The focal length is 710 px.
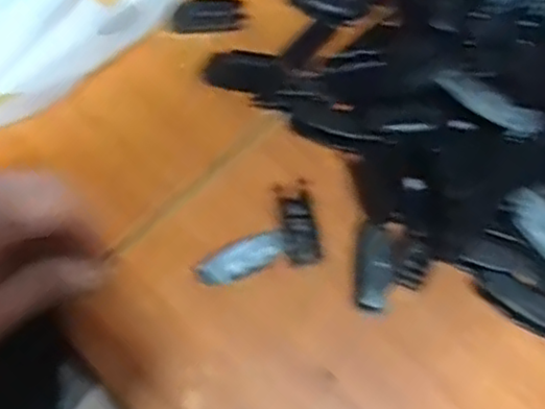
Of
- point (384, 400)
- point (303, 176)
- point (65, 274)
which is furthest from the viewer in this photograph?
point (303, 176)

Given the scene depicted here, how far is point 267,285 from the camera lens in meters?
0.38

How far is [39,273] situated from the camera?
0.30 metres

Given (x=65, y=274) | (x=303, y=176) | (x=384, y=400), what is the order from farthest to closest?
(x=303, y=176)
(x=384, y=400)
(x=65, y=274)

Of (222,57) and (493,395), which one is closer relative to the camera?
(493,395)

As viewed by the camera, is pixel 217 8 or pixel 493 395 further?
pixel 217 8

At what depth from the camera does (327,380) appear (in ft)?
1.22

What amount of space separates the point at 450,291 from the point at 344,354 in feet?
0.21

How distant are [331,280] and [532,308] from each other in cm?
10.5

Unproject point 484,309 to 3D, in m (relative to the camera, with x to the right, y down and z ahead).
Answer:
(0.110, 0.054, 0.382)

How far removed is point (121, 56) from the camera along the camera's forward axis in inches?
16.15

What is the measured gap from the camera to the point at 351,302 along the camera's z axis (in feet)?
1.25

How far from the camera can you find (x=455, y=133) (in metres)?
0.40

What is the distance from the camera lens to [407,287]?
1.255ft

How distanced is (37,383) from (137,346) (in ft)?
0.75

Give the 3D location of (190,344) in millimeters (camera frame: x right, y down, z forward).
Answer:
(-43, 72, 369)

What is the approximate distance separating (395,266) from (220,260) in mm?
92

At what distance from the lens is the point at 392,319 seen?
0.38 metres

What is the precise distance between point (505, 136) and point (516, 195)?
0.111ft

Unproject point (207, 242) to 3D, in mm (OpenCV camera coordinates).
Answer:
(-36, 21, 388)

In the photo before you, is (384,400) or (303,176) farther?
(303,176)

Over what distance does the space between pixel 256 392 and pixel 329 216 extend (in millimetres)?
101

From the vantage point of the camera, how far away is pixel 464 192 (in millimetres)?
390
